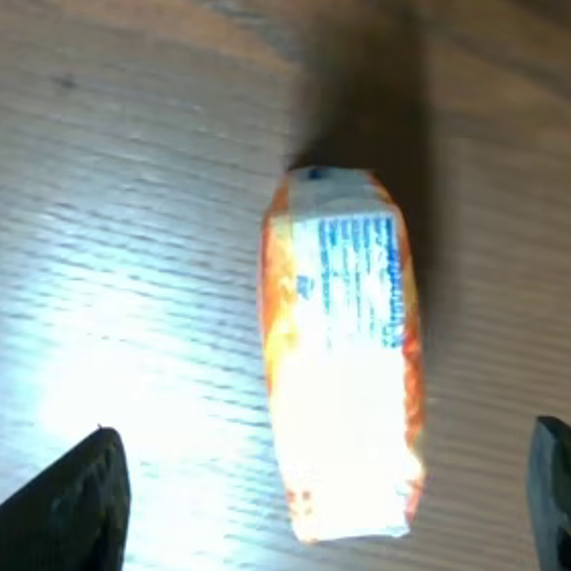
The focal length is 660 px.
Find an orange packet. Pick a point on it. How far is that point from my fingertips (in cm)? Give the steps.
Where the fingertips would meet: at (313, 482), depth: about 9.5 cm
Orange packet: at (336, 285), depth: about 12.0 cm
Ahead = object depth - fingertip depth = 12.0 - 9.5 = 2.5 cm
Right of the fingertips: about 0.4 cm
Down from the fingertips: about -2.7 cm
Distance = sqrt(ahead^2 + right^2 + down^2) = sqrt(2.5^2 + 0.4^2 + (-2.7)^2) = 3.7 cm
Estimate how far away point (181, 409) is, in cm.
19.0
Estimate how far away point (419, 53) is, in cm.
16.5
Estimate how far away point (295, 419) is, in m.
0.12
